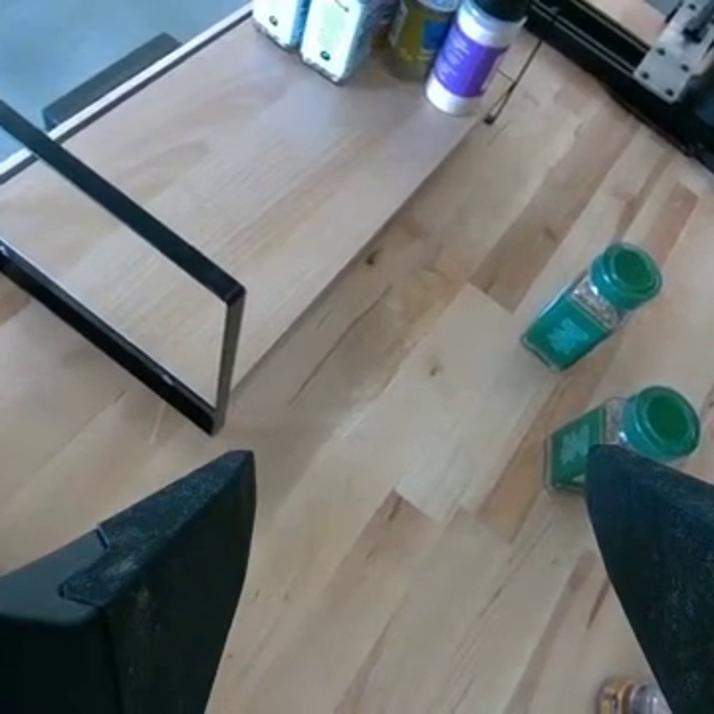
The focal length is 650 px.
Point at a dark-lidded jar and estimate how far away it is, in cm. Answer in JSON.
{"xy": [613, 288], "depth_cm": 41.3}
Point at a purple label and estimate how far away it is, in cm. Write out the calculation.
Location: (467, 60)
Opposite edges: (441, 52), (491, 77)
Size in the image = sqrt((491 - 441)^2 + (77 - 52)^2) = 56 px
Physical size: about 4.3 cm
Distance = focal length * physical size / size in the image = 650 * 4.3 / 56 = 49.9 cm
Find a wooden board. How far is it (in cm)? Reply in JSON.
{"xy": [433, 605], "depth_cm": 40.2}
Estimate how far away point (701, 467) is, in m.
0.50
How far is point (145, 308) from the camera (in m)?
0.39
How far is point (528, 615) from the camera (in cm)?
41.4
